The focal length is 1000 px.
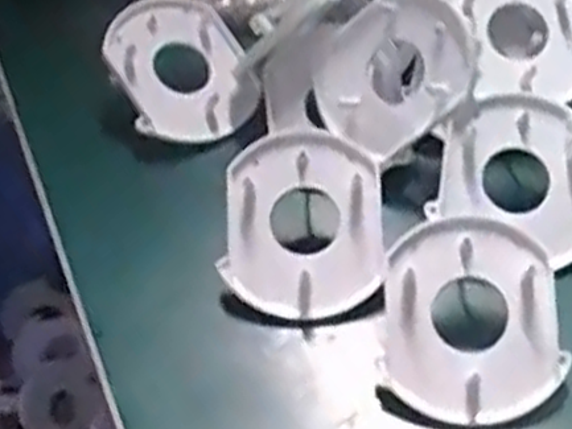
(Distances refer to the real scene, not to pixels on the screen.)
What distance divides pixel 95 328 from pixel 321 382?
0.09 meters

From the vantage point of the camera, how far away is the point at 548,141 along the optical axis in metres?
0.39

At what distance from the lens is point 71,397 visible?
0.81 meters

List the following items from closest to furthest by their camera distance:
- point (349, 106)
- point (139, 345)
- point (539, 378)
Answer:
1. point (539, 378)
2. point (139, 345)
3. point (349, 106)

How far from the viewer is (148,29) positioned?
45.9 cm

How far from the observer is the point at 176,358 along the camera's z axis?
0.36 m

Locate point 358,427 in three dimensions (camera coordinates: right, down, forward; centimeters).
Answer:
(2.4, 7.2, 33.6)

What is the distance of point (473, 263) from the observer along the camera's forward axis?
1.145ft

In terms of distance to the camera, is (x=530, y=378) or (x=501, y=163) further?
(x=501, y=163)

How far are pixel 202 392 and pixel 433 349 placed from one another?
0.08 meters

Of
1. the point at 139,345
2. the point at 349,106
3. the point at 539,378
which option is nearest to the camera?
the point at 539,378

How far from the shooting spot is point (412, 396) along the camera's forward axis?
0.34 meters

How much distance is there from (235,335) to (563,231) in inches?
5.12

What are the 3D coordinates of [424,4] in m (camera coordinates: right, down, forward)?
(0.055, -0.084, 0.400)

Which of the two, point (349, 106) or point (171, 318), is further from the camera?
point (349, 106)

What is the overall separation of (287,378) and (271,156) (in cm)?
8.8

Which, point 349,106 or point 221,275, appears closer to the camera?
point 221,275

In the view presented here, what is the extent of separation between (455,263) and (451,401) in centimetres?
4.8

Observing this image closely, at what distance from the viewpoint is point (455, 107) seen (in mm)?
392

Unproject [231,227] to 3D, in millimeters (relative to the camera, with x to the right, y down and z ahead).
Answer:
(-20, 5, 375)

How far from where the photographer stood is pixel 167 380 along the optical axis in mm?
356

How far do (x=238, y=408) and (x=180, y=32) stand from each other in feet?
0.65

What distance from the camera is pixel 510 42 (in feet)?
1.43
